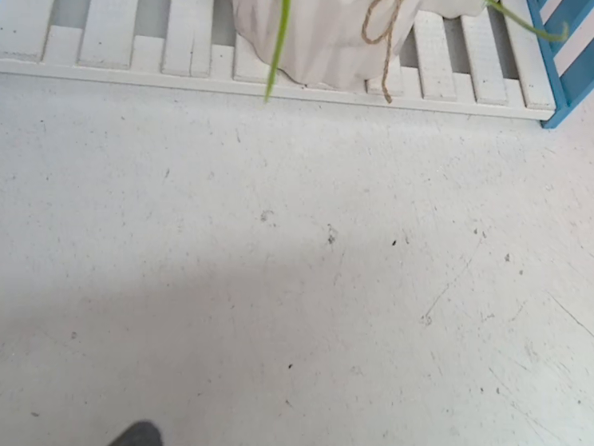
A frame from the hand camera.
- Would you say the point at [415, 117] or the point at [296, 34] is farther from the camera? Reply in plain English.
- The point at [415, 117] is further.
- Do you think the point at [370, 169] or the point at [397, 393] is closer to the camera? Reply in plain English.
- That would be the point at [397, 393].
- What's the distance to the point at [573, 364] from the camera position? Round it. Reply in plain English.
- 24 cm, roughly.
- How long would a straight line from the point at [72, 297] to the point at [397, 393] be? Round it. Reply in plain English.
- About 13 cm apart.
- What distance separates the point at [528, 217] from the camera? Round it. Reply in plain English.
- Close to 27 cm.
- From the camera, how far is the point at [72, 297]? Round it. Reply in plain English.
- About 23 cm.
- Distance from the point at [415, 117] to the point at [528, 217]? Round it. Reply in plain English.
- That's roughly 8 cm.
